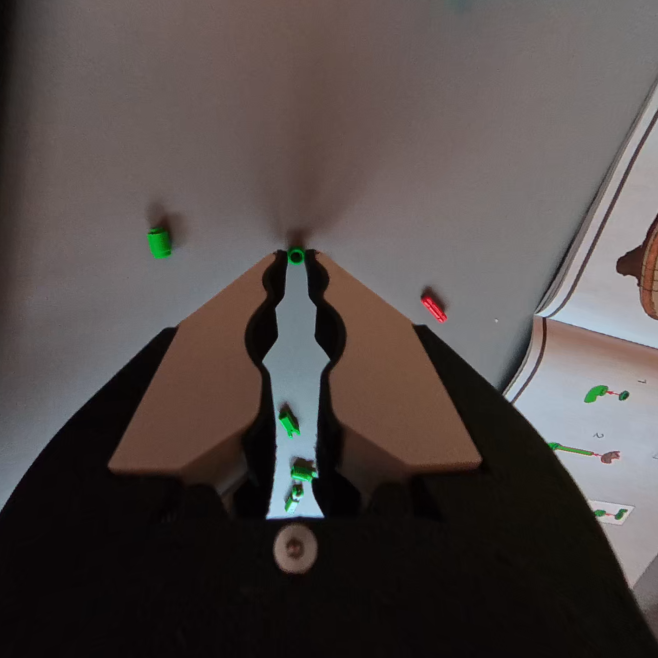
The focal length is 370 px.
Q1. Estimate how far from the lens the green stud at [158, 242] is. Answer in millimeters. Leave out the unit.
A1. 137

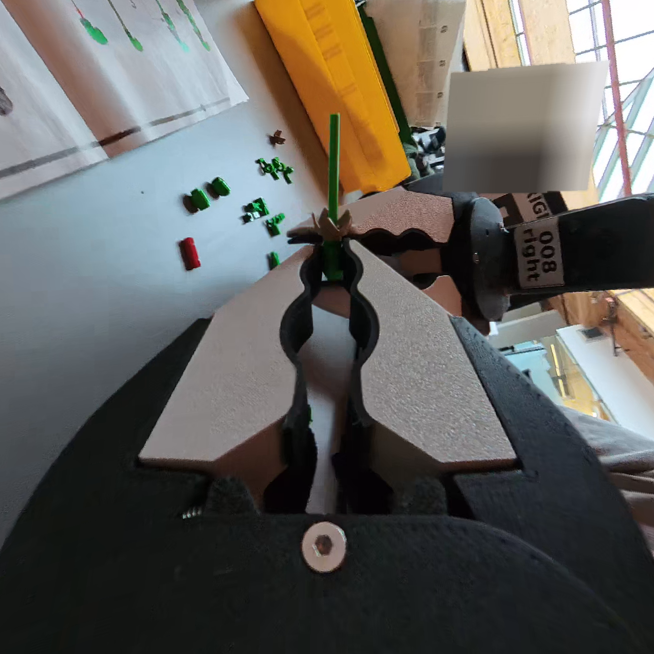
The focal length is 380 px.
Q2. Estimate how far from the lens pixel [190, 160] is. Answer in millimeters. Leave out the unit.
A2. 210

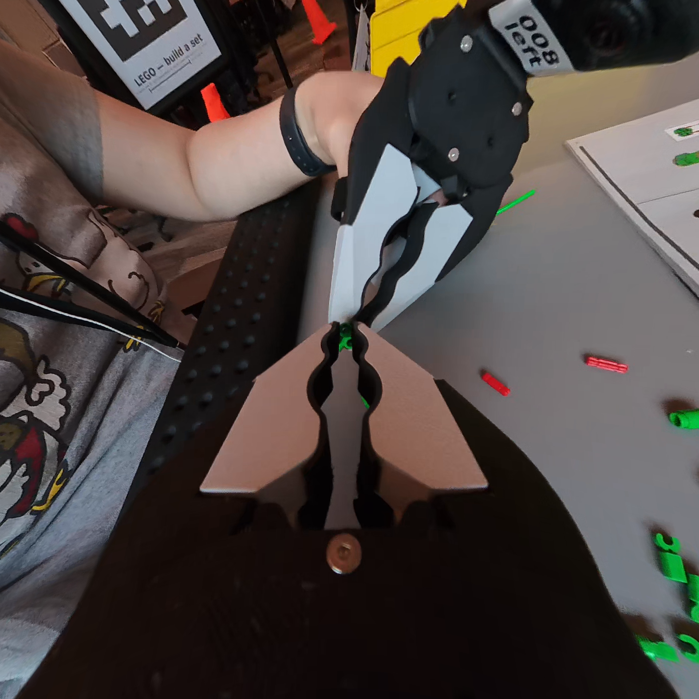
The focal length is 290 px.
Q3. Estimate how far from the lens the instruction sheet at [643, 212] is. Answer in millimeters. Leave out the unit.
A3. 187

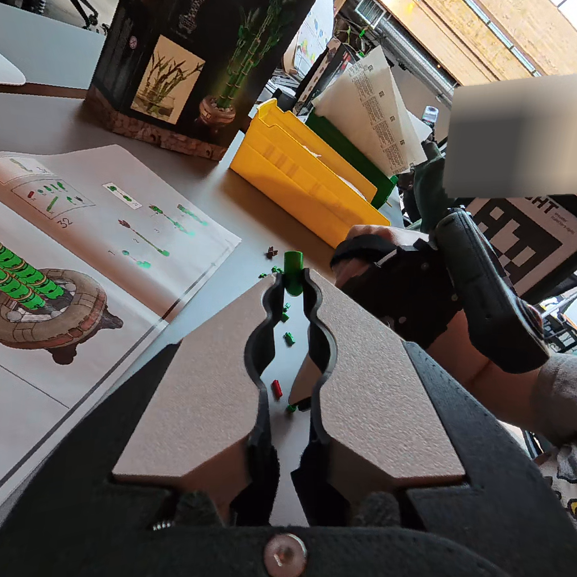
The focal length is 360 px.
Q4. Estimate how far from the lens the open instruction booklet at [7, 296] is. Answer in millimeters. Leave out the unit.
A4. 214

